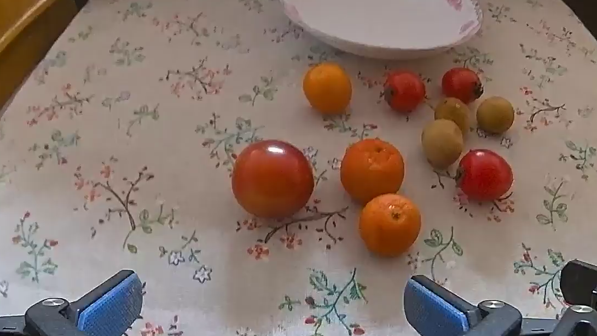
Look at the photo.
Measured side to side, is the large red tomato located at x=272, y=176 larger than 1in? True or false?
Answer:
true
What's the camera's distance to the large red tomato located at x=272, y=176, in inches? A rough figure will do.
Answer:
approx. 8in
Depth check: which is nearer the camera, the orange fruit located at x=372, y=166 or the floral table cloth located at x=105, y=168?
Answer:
the orange fruit
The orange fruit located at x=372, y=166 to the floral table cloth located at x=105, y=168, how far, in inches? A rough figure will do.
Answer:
approx. 7in
